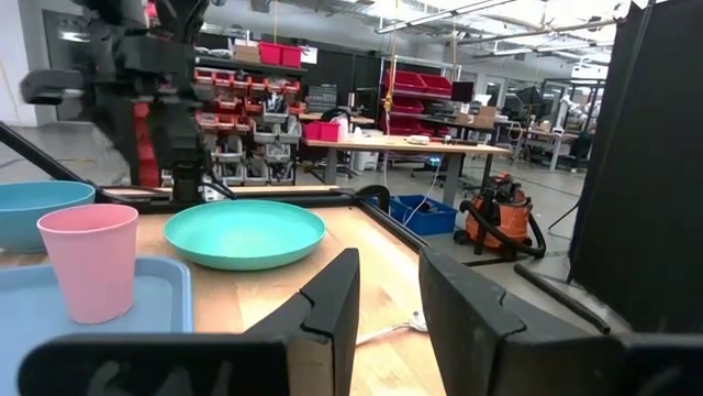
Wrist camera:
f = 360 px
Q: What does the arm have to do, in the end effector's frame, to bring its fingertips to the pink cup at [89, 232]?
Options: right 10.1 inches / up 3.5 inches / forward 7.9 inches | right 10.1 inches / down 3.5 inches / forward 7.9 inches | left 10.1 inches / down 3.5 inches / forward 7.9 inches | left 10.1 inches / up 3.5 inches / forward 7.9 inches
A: left 10.1 inches / down 3.5 inches / forward 7.9 inches
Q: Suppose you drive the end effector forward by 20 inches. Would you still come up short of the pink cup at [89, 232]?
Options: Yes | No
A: No
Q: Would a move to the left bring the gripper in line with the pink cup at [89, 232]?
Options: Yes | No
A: Yes
